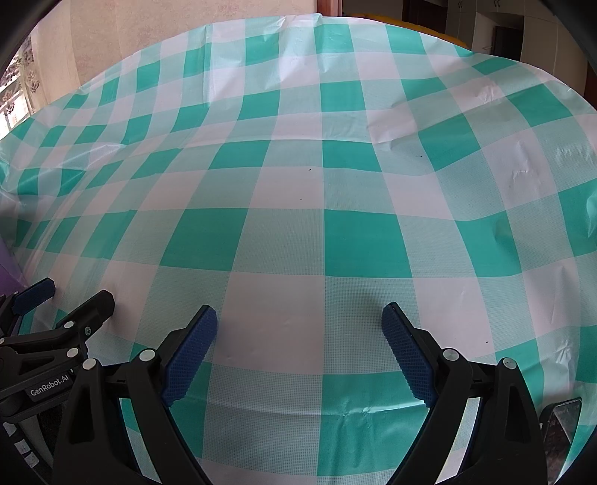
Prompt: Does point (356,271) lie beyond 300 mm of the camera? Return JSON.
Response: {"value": false}

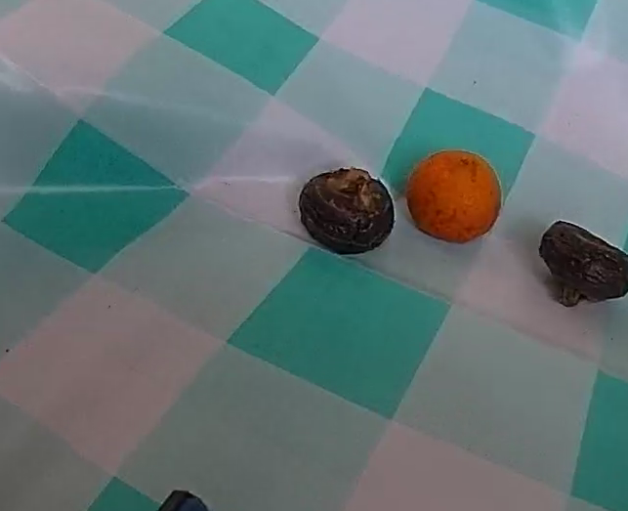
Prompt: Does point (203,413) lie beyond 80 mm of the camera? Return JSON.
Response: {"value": true}

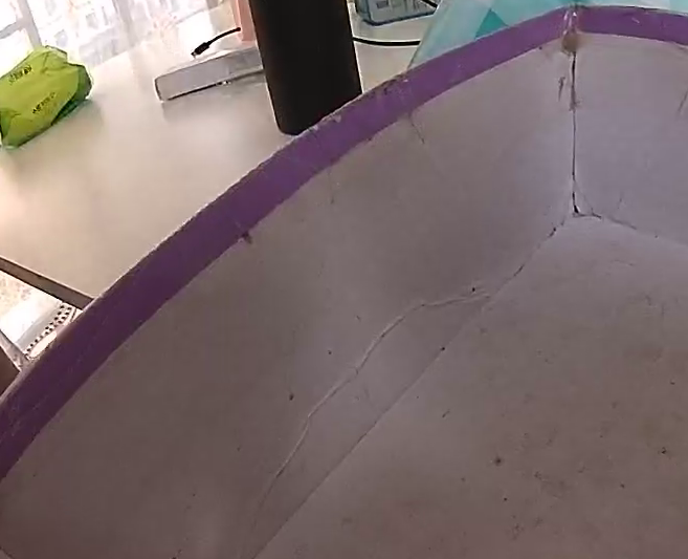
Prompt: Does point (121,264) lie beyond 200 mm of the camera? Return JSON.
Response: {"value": true}

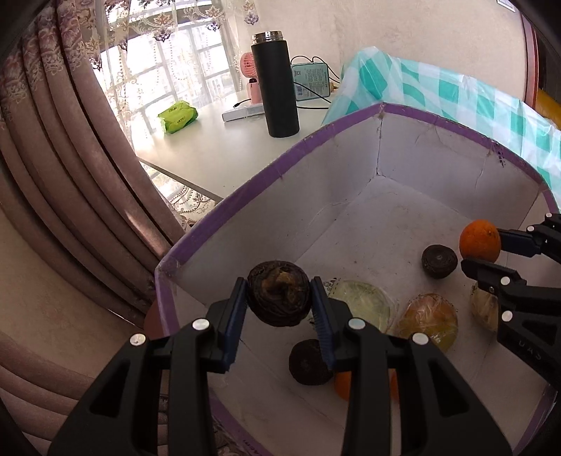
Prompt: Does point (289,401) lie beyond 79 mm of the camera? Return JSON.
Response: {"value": true}

